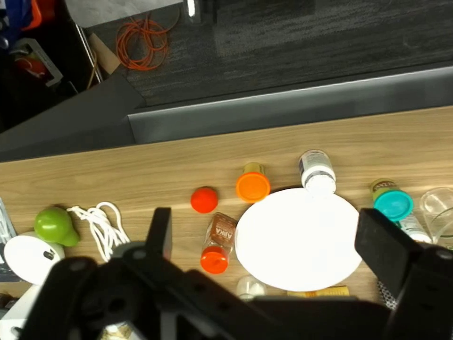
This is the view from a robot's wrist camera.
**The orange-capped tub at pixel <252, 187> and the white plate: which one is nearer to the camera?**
the orange-capped tub

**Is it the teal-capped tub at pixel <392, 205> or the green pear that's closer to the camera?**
the teal-capped tub

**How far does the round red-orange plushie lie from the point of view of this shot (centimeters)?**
56.5 centimetres

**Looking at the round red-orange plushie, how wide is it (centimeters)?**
4.6 centimetres

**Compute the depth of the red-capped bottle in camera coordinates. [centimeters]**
56.3 centimetres

